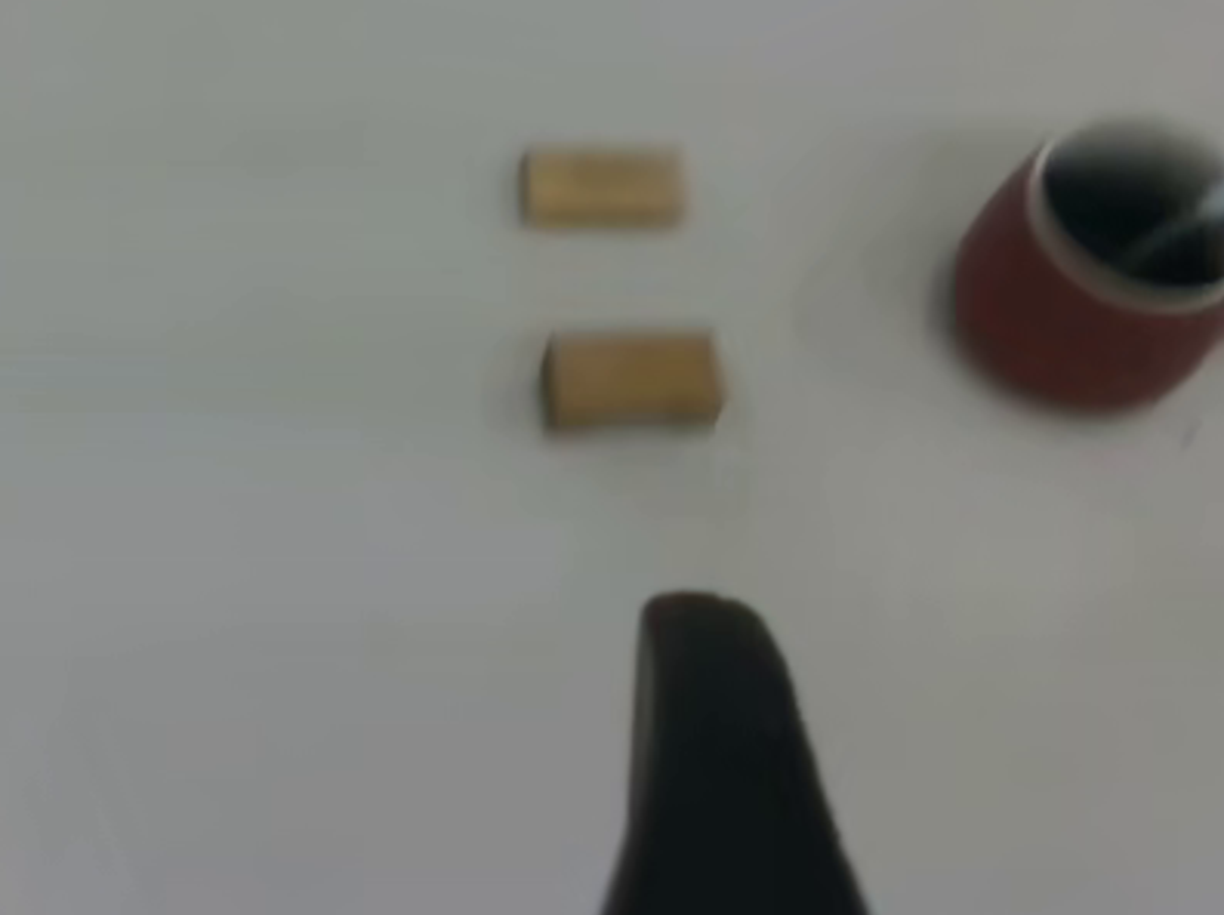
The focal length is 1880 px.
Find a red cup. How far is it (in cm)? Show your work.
Location: (1080, 331)
Edge pixels: (1019, 170), (1205, 355)
Apparent span = √((1205 - 1019)² + (355 - 170)²) = 262 px
Actual span ≈ 9.0 cm
Distance from the camera = focal length · actual span / apparent span = 1880 · 9.0 / 262 = 64.6 cm
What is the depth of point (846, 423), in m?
0.691
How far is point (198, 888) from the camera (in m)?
0.601
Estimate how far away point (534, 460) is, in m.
0.680
